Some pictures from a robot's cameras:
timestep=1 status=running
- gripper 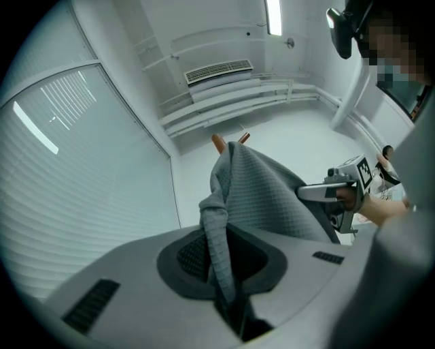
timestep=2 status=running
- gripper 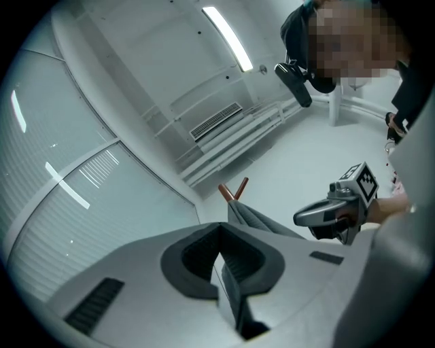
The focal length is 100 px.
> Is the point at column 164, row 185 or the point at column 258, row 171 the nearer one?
The point at column 164, row 185.
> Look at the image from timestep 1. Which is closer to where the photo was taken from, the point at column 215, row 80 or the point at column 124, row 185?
The point at column 124, row 185.
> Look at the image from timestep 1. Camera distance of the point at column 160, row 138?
Approx. 38.0 in.
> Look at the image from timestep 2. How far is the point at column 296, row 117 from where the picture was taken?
Approx. 70.8 in.
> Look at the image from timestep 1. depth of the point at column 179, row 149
Approx. 58.3 in.
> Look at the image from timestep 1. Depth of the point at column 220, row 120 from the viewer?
Approx. 52.3 in.
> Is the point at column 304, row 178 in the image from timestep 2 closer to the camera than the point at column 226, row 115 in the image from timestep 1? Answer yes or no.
Yes.
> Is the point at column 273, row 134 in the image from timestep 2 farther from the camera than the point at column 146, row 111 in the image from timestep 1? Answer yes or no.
Yes.
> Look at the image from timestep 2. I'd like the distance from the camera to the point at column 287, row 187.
Approx. 42.7 in.
